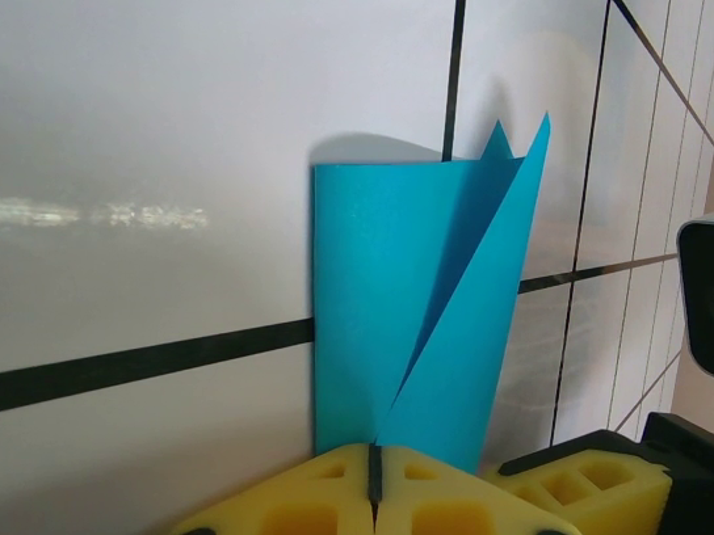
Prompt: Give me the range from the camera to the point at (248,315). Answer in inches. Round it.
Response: Approximately 3 inches.

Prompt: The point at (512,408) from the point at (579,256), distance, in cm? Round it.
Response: Approximately 7 centimeters.

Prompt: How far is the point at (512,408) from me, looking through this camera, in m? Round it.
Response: Approximately 0.16 meters.

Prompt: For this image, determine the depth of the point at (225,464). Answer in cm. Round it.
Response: Approximately 7 centimeters.

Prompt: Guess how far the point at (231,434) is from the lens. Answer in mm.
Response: Approximately 74 millimeters.

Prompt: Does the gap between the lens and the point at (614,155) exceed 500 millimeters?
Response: No.

